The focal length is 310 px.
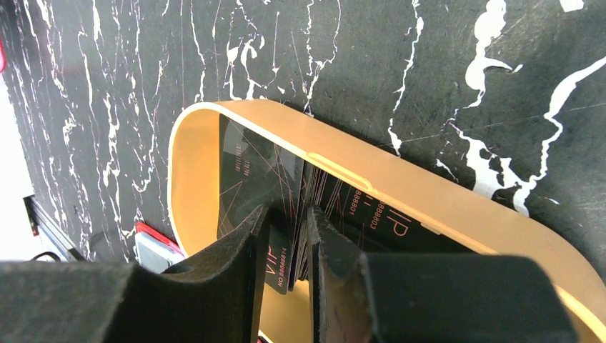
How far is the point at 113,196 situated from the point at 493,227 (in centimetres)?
37.1

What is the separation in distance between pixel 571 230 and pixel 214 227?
6.62 inches

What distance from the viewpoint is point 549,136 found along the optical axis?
9.9 cm

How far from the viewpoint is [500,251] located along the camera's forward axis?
0.078m

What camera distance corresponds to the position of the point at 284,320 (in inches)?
6.15

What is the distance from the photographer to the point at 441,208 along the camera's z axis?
9.2cm

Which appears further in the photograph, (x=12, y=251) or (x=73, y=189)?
(x=12, y=251)

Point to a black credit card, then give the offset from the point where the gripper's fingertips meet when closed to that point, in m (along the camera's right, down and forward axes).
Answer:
(246, 168), offset (-0.020, -0.021, -0.001)

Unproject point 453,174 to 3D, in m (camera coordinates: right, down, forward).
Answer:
(0.058, 0.000, 0.120)

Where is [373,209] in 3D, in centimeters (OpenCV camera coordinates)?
(3.1, 1.5, 13.6)

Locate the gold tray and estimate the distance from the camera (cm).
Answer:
(372,172), 10.2 cm

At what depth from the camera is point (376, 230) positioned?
0.137 metres

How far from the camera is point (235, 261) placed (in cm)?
7.8

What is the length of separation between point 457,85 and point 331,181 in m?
0.063

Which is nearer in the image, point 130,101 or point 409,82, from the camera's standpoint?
point 409,82

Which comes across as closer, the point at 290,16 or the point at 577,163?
the point at 577,163

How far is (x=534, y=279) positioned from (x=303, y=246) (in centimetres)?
12.3

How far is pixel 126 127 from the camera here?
0.917 ft

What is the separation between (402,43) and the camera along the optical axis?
11.9cm
